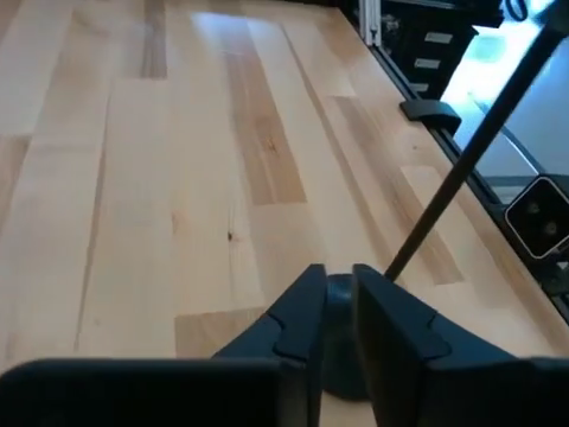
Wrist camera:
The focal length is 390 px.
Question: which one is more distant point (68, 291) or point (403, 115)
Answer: point (403, 115)

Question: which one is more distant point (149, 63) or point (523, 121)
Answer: point (523, 121)

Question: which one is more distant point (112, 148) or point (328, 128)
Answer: point (328, 128)

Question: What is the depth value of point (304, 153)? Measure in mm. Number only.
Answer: 313

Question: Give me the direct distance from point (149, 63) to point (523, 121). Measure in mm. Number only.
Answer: 2499

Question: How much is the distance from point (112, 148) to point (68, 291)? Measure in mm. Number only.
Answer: 118

